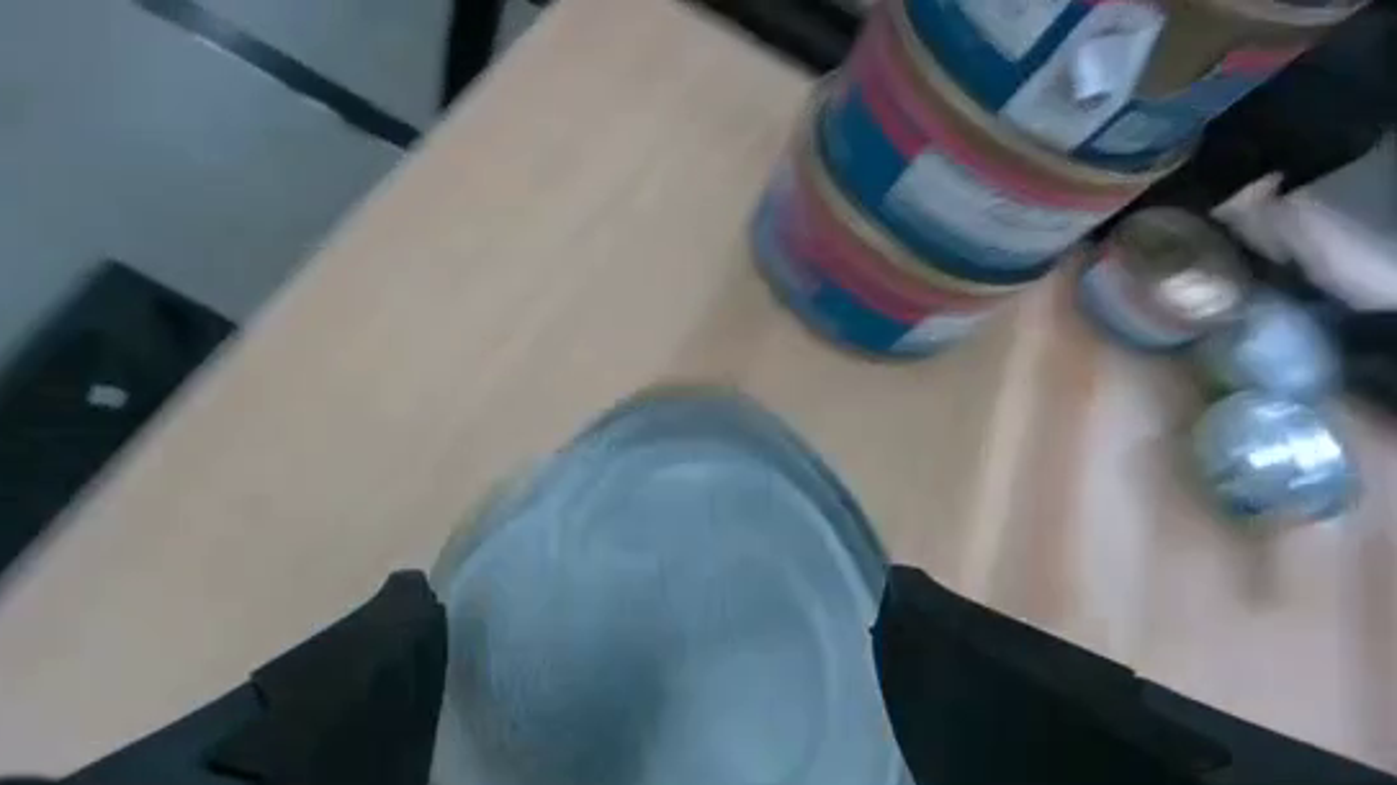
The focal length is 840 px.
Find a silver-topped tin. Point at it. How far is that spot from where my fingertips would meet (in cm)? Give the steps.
Where the fingertips would meet: at (658, 617), depth ≈ 11.0 cm
Silver-topped tin: at (1269, 449), depth ≈ 46.4 cm
Ahead = object depth − fingertip depth = 46.4 − 11.0 = 35.4 cm
Right of the fingertips ≈ 37.8 cm
Down from the fingertips ≈ -3.2 cm
Distance = √(ahead² + right² + down²) = √(35.4² + 37.8² + (-3.2)²) = 51.9 cm
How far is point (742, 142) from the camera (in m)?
0.282
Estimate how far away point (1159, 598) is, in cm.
44.1
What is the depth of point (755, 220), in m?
0.262
